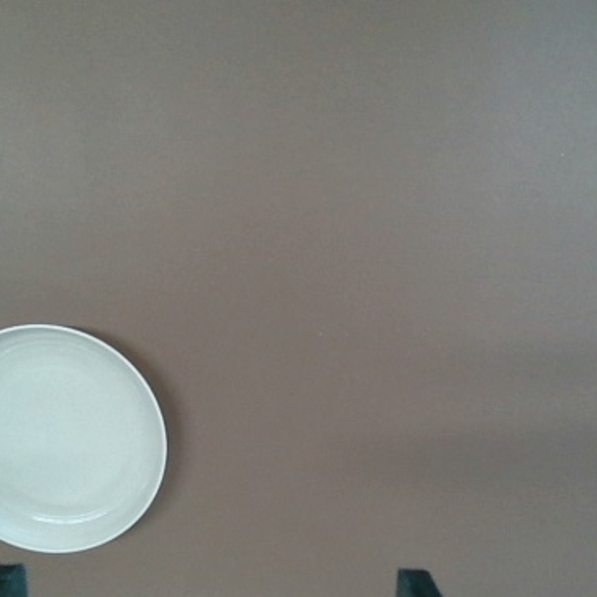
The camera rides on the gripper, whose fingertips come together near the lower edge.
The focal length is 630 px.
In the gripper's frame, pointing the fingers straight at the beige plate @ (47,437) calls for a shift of 17 centimetres to the left and 5 centimetres down.
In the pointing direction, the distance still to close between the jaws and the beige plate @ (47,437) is 37 centimetres.
